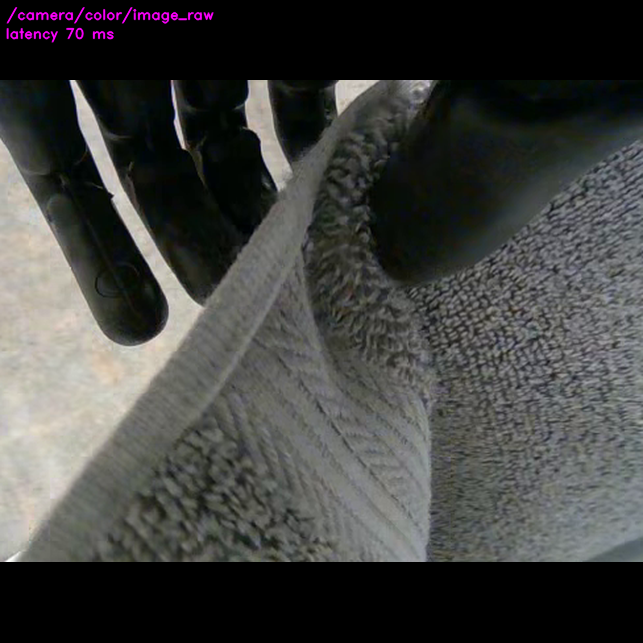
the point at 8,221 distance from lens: 57.7 cm
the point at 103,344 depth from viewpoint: 62.8 cm
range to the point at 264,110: 69.1 cm
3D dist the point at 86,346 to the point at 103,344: 2.0 cm
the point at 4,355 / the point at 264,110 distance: 45.2 cm
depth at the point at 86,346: 62.0 cm
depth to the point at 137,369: 64.7 cm
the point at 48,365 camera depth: 60.3 cm
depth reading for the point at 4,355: 58.3 cm
